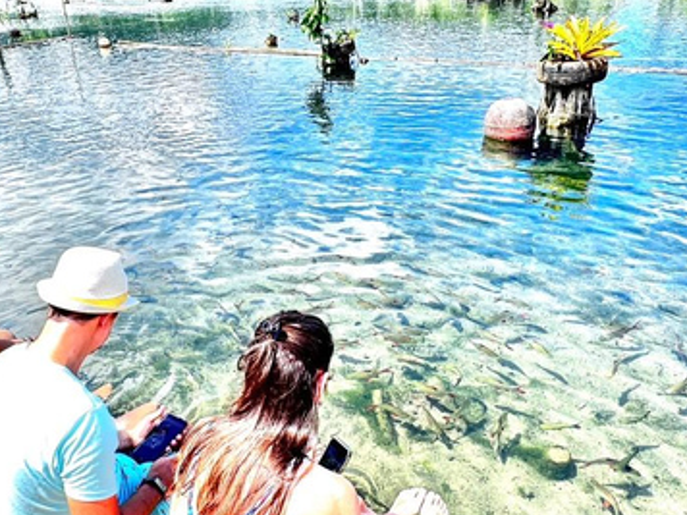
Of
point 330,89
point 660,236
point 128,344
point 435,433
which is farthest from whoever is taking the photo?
point 330,89

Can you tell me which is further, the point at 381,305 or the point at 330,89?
the point at 330,89

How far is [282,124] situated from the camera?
18.1m

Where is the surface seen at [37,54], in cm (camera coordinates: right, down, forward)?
(-1996, -1306, 3722)

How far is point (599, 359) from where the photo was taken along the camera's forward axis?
708 cm

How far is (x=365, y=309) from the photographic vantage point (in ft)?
27.1

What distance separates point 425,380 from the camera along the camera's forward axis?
678 centimetres

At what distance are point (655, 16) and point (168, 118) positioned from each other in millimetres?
29146

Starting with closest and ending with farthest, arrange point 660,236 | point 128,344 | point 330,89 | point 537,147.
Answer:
1. point 128,344
2. point 660,236
3. point 537,147
4. point 330,89

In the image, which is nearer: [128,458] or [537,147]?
[128,458]

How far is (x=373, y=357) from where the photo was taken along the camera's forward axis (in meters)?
7.23

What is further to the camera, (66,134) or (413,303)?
(66,134)

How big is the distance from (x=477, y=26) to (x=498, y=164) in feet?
88.7

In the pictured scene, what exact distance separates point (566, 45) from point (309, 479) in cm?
1450

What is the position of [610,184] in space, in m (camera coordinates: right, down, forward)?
(5.22, -1.41, 12.54)

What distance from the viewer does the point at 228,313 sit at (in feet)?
27.0

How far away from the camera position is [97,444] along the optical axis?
2.51 meters

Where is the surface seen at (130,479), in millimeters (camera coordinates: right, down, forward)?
(-1230, 1272, 3210)

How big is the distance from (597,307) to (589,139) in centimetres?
838

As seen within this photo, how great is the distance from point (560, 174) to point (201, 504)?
40.8 feet

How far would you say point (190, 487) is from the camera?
89.3 inches

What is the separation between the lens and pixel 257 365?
2165 mm

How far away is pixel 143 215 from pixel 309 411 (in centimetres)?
1069
